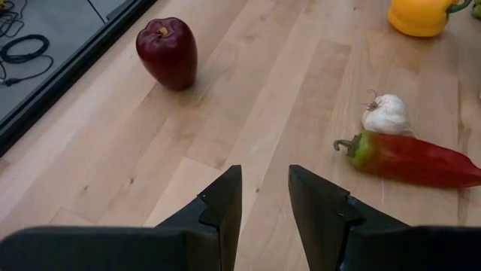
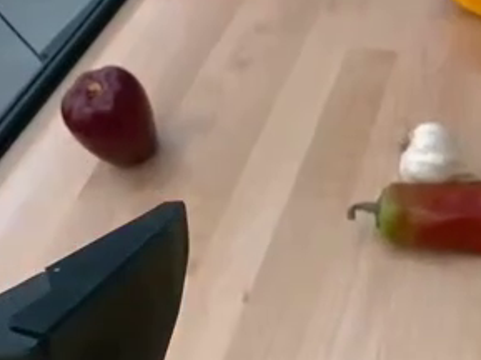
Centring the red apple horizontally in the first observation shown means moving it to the right.
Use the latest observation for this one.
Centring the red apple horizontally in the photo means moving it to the right.
